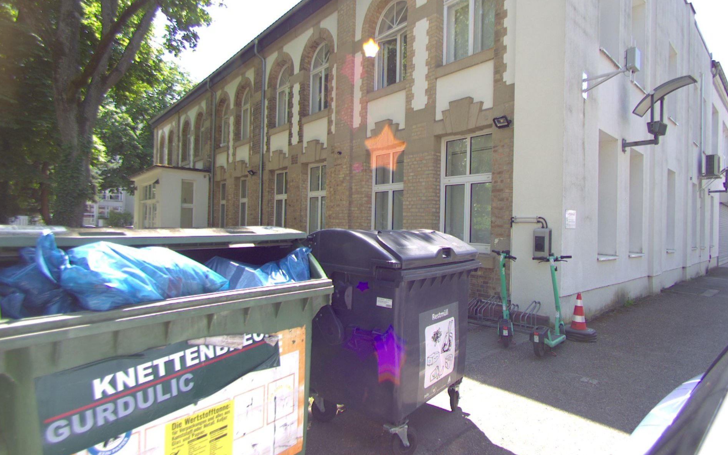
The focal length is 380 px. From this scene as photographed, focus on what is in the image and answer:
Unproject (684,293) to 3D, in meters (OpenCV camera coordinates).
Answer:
(7.98, 1.58, 9.65)

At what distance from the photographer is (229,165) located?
1554 centimetres

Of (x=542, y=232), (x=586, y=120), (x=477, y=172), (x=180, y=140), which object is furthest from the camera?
(x=180, y=140)

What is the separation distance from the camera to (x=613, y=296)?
7.44 meters

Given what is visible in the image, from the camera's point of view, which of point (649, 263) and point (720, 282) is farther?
point (720, 282)

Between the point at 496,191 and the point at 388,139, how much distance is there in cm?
294

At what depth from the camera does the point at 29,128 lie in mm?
10906

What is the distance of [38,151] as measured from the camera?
39.0 feet

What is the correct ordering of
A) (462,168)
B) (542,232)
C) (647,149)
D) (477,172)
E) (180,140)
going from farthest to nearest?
(180,140), (647,149), (462,168), (477,172), (542,232)

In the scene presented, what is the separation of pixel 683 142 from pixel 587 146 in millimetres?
8310

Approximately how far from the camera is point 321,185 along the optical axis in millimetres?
11155

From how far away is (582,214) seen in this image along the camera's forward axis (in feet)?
20.7

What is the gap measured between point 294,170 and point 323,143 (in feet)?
5.14

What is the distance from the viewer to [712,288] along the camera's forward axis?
426 inches

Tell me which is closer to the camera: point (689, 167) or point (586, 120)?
point (586, 120)

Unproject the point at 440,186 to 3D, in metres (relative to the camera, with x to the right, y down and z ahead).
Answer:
(1.59, -0.82, 7.92)

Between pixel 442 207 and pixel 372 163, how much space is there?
238 cm

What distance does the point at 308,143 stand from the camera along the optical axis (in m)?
11.0

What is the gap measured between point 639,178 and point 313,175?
28.1 ft

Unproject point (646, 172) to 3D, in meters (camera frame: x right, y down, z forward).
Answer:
(6.59, -1.23, 8.98)

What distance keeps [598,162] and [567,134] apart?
2672 millimetres

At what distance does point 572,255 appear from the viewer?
5.02 m

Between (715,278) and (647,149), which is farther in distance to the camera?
(715,278)
